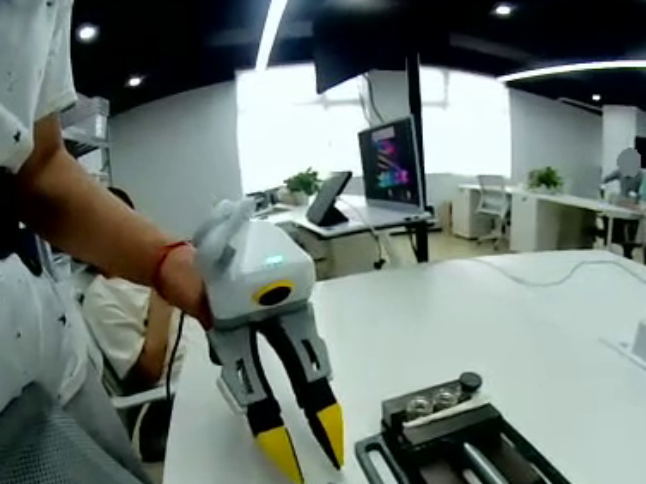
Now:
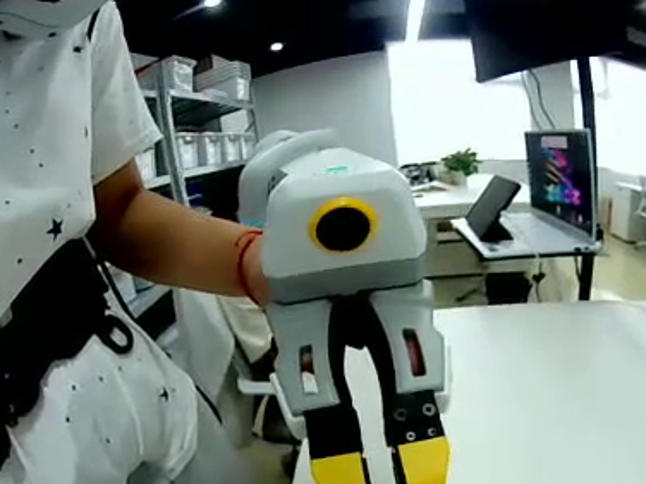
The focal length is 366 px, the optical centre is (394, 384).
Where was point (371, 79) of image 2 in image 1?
[221, 111]
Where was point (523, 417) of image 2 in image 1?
[372, 341]
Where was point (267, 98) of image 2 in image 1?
[122, 136]
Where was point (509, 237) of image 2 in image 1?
[345, 219]
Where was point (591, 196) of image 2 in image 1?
[417, 174]
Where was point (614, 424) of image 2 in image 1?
[457, 333]
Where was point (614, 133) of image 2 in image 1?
[453, 137]
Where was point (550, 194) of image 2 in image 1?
[382, 182]
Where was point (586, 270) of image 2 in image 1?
[422, 244]
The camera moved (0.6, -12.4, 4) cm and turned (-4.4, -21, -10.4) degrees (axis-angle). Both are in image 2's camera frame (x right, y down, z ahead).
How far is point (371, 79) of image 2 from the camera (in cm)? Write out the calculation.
In image 1: (221, 111)
Lens distortion: too large to triangulate
Depth by eye ≈ 299.8 cm
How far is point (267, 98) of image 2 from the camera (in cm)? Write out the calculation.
In image 1: (122, 136)
Lens distortion: too large to triangulate
Depth by eye ≈ 305.1 cm
